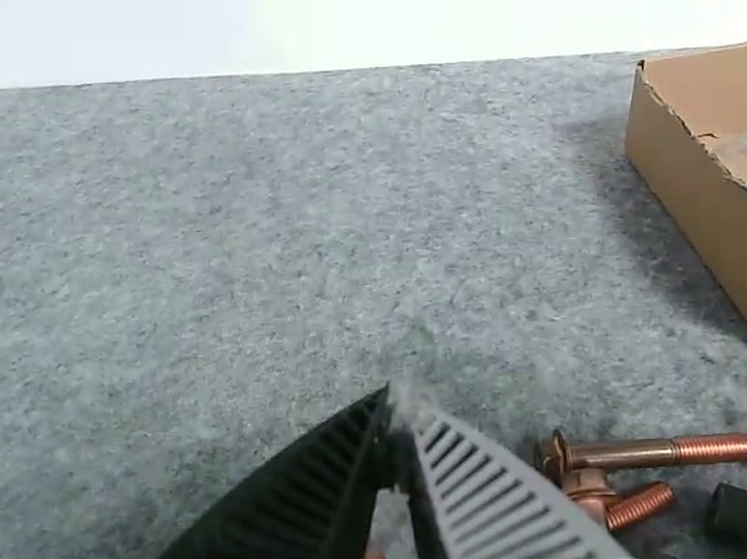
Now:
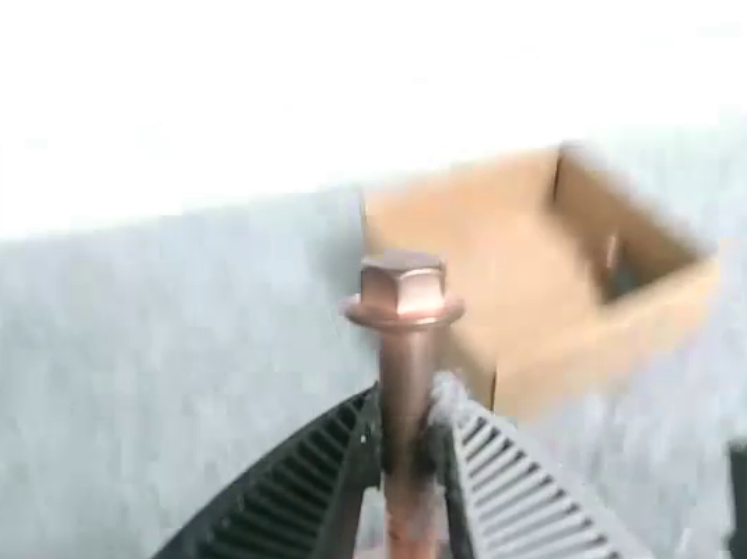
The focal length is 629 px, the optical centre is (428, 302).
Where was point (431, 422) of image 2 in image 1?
moved
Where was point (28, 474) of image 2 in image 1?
[232, 285]
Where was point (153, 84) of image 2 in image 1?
out of view
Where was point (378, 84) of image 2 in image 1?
out of view
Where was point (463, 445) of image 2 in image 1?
on the gripper
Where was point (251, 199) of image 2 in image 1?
[490, 56]
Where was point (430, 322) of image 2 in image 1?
moved
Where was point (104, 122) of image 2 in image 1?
out of view
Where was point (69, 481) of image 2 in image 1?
[270, 300]
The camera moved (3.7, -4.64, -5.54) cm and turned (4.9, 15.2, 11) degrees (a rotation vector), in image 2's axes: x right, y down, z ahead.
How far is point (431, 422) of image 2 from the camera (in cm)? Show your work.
Match in image 1: it moved, so can't triangulate
Depth by eye ≈ 12.3 cm
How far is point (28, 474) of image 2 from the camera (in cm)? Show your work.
Match in image 1: (232, 285)
Lens distortion: small
Corrected for the turn = (232, 285) rotated by (-4.9, -15.2, -11) degrees = (33, 401)
Parallax in y = 401 − 474 = -73 px
Pixels from centre = 401 − 302 = 99 px
Depth = (focal length × move down − pixels from centre × move ahead) ÷ parallax = (629 × (-4.64) − 99 × (-5.54)) ÷ (-73) = (-2918.56 − (-548.46)) ÷ (-73) = -2370.1 ÷ (-73) = 32.5 cm
